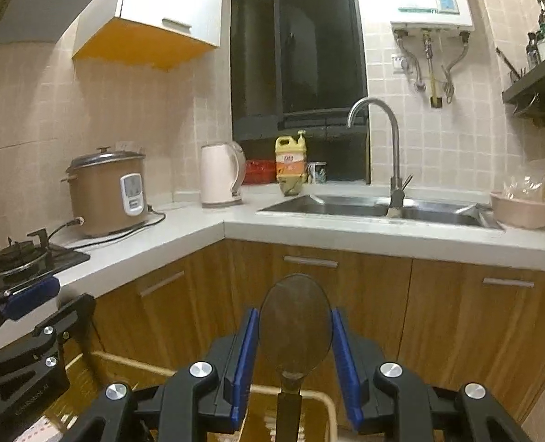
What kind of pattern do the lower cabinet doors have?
They have a brown wood-grain pattern.
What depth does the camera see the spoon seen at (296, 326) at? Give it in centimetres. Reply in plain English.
I'd estimate 11.5 cm.
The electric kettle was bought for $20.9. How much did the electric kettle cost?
The electric kettle cost $20.9.
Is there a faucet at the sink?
Yes, there is.
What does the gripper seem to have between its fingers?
A dark utensil with a rounded, spoon-like head is between its blue-tipped fingers.
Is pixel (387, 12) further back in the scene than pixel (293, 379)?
yes
